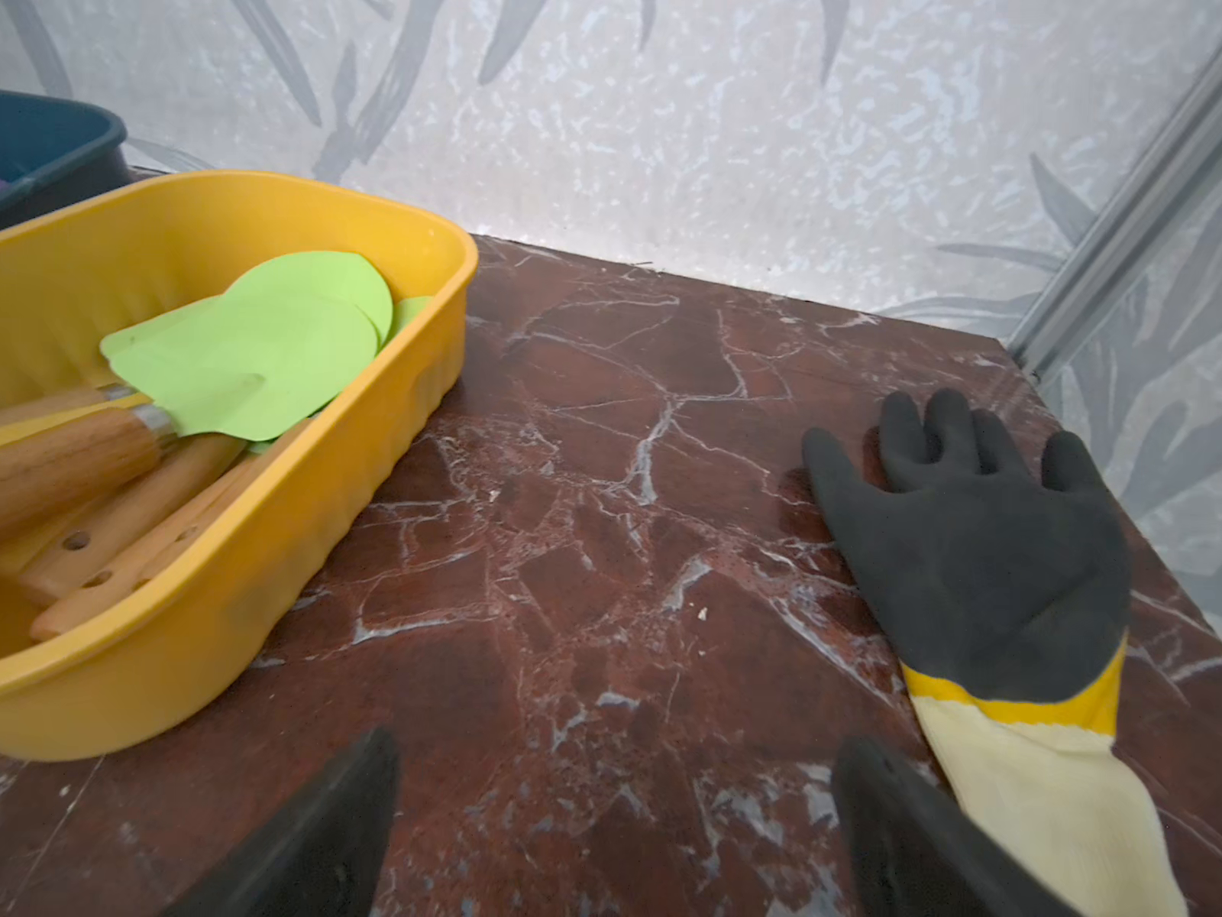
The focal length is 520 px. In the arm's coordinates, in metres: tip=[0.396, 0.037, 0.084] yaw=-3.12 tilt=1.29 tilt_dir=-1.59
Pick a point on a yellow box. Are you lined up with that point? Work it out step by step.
Yellow box: at (340, 509)
Spot straight below the gripper: (580, 862)
Gap right in the image ≈ -0.094 m
Gap up in the image ≈ 0.089 m
Image right, in the arm's axes = (cos(yaw), sin(yaw)) = (cos(-3.12), sin(-3.12)) = (-1.000, -0.022)
Image up, in the arm's axes = (-sin(yaw), cos(yaw)) = (0.022, -1.000)
Move = gap right * image right + gap up * image up = -0.094 * (-1.000, -0.022) + 0.089 * (0.022, -1.000) = (0.096, -0.087) m
Goal = tip + move = (0.396, 0.037) + (0.096, -0.087) = (0.492, -0.050) m
Distance to move = sqrt(0.096^2 + (-0.087)^2) = 0.130 m
Lined up (within 0.02 m)? 0.130 >= 0.02, so no
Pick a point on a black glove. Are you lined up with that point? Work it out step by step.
Black glove: at (983, 539)
Spot straight below the gripper: (580, 862)
Gap right in the image ≈ 0.164 m
Gap up in the image ≈ 0.104 m
Image right, in the arm's axes = (cos(yaw), sin(yaw)) = (cos(-3.12), sin(-3.12)) = (-1.000, -0.022)
Image up, in the arm's axes = (-sin(yaw), cos(yaw)) = (0.022, -1.000)
Move = gap right * image right + gap up * image up = 0.164 * (-1.000, -0.022) + 0.104 * (0.022, -1.000) = (-0.162, -0.108) m
Goal = tip + move = (0.396, 0.037) + (-0.162, -0.108) = (0.234, -0.071) m
Distance to move = sqrt((-0.162)^2 + (-0.108)^2) = 0.195 m
Lined up (within 0.02 m)? 0.195 >= 0.02, so no
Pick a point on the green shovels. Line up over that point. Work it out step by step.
Green shovels: at (269, 350)
Spot straight below the gripper: (580, 862)
Gap right in the image ≈ -0.155 m
Gap up in the image ≈ 0.169 m
Image right, in the arm's axes = (cos(yaw), sin(yaw)) = (cos(-3.12), sin(-3.12)) = (-1.000, -0.022)
Image up, in the arm's axes = (-sin(yaw), cos(yaw)) = (0.022, -1.000)
Move = gap right * image right + gap up * image up = -0.155 * (-1.000, -0.022) + 0.169 * (0.022, -1.000) = (0.159, -0.166) m
Goal = tip + move = (0.396, 0.037) + (0.159, -0.166) = (0.555, -0.129) m
Distance to move = sqrt(0.159^2 + (-0.166)^2) = 0.230 m
Lined up before moving (within 0.02 m)? 0.230 >= 0.02, so no
